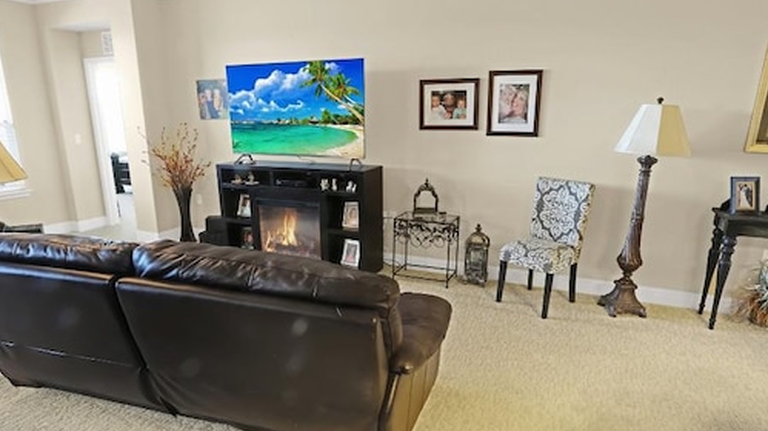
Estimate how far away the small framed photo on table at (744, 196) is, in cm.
314.3
